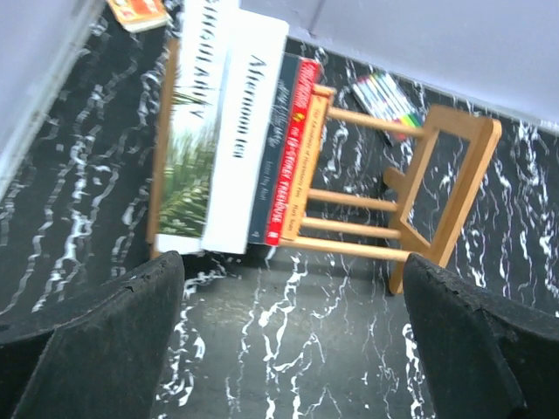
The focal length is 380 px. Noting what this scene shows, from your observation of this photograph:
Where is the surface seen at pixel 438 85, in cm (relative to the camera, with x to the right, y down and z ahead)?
(33.0, -25.9, 76.7)

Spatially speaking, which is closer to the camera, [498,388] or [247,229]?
[498,388]

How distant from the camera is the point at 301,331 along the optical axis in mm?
507

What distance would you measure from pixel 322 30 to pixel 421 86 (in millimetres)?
230

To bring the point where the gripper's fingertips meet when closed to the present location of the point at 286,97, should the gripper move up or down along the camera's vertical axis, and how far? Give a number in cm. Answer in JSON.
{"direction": "up", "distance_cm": 12.7}

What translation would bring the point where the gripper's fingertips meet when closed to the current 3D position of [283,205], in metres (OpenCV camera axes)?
(-0.001, -0.023, 0.255)

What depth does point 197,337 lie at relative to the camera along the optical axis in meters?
0.473

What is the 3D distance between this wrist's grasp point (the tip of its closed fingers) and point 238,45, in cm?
22.6

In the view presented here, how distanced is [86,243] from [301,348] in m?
0.306

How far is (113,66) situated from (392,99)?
481 millimetres

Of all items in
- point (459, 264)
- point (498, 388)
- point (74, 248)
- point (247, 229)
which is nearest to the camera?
point (498, 388)

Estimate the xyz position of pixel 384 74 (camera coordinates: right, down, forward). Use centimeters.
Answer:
(20.6, -26.3, 72.5)

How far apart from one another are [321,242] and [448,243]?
15.4cm

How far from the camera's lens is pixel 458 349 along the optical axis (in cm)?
9.4

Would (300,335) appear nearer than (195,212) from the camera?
No

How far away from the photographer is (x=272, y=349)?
1.604 ft

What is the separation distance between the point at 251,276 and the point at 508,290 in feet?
1.452

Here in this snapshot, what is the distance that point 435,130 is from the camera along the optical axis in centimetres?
51.4

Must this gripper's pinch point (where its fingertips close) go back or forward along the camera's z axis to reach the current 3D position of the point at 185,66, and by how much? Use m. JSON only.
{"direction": "forward", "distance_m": 0.153}

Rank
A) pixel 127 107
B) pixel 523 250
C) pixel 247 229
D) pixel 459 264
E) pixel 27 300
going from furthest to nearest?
pixel 523 250
pixel 459 264
pixel 127 107
pixel 27 300
pixel 247 229

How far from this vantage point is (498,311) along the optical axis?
3.26 inches

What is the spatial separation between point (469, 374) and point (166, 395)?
0.431 metres

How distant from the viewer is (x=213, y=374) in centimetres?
46.1

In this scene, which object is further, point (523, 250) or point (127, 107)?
point (523, 250)

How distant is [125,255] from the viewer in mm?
489

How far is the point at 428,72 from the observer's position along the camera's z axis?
0.757 metres

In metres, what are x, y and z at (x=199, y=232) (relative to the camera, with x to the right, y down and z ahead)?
(-0.073, 0.021, 0.354)
